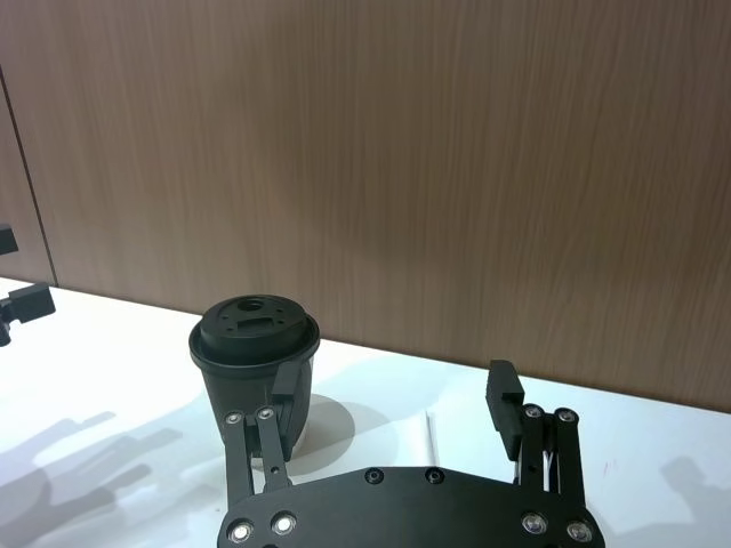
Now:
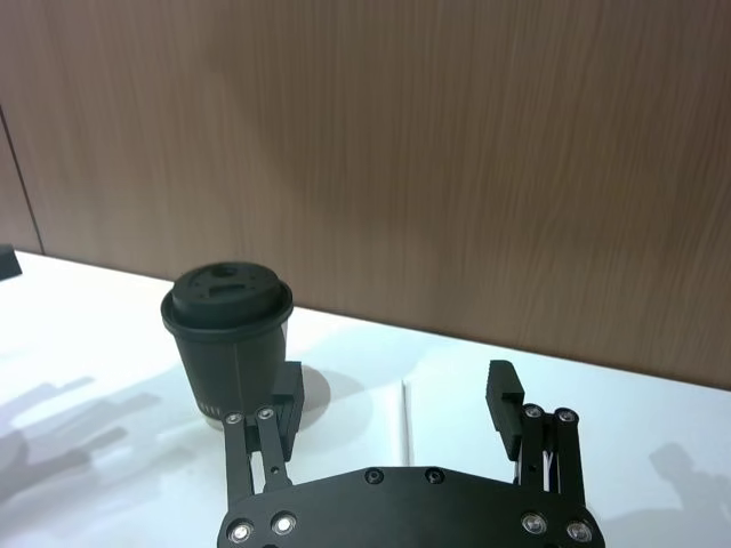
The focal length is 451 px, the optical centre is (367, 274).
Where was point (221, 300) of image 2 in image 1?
[250, 335]
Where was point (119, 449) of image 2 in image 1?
[143, 487]
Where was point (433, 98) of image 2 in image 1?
[451, 132]
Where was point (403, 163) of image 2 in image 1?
[422, 195]
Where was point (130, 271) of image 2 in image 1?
[145, 302]
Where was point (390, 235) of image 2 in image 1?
[408, 265]
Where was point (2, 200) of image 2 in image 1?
[19, 233]
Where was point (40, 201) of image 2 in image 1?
[57, 234]
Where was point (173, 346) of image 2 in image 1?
[192, 379]
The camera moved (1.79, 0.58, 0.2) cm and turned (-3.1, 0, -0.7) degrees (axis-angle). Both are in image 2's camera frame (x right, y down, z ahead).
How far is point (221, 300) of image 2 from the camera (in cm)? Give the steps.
Same point in image 1: (250, 335)
Lens distortion: small
Without the rotation = (250, 335) rotated by (3.1, 0, 0.7) degrees = (250, 309)
Shift in x = 250 - 221 = 29 px
Pixels from centre = 250 - 367 = -117 px
Depth = (focal length · move right - pixels from centre · move ahead) / shift = (451 · 1.79 - (-117) · 0.2) / 29 = (807.29 - (-23.4)) / 29 = 830.69 / 29 = 28.6 cm
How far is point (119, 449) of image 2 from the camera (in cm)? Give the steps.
Same point in image 1: (143, 487)
Lens distortion: small
Without the rotation = (143, 487) rotated by (3.1, 0, 0.7) degrees = (146, 455)
Shift in x = 146 - 119 = 27 px
Pixels from centre = 146 - 367 = -221 px
Depth = (focal length · move right - pixels from centre · move ahead) / shift = (451 · 1.79 - (-221) · 0.2) / 27 = (807.29 - (-44.2)) / 27 = 851.49 / 27 = 31.5 cm
